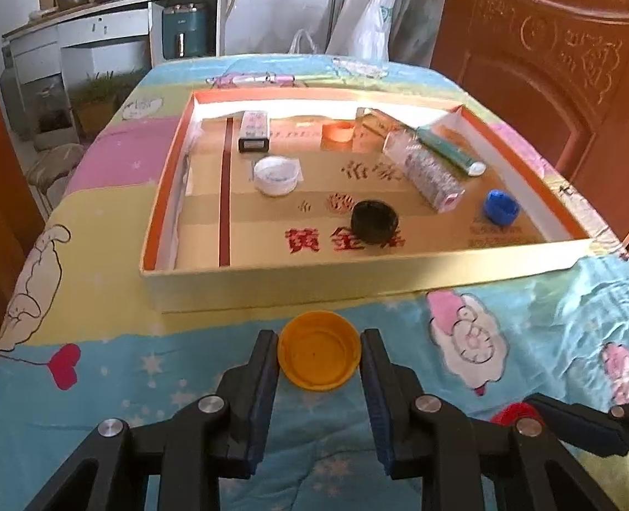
**In this image, which is closer: the colourful cartoon cloth at [478, 341] or the orange bottle cap at [318, 351]?**
orange bottle cap

**Estimate the distance from the camera to the surface at [231, 356]. (in inches) Just the number.**
6.0

**Distance of the blue cap at [500, 206] from the lens, in inches? Just the number.**
9.8

**Which is the far one, the surface at [573, 411] or the small labelled box at [254, 131]?**
small labelled box at [254, 131]

**distance from camera to the kitchen counter at [114, 15], in inches? Just the number.**
40.6

**what is distance of the shallow cardboard tray at [357, 274] to the camera
(in inches) Just the number.**
6.5

**Tell me how far into the scene the white lid at [276, 175] sits, measured from the camera. (in inches) Just the number.**
8.8

**What's the distance from my viewpoint to the black cap at [374, 221], in inches? Just the number.**
8.2

